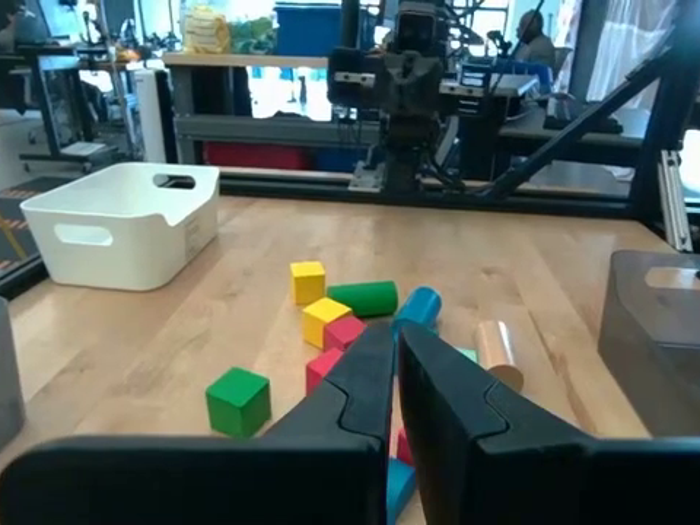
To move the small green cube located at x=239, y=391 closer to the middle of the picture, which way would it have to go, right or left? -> Right.
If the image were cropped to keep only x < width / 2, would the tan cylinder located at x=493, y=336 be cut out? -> Yes.
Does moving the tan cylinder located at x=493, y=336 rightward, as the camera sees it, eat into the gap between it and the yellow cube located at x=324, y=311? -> No.
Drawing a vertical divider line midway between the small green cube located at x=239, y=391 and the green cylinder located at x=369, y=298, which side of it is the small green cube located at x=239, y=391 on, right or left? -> Left.
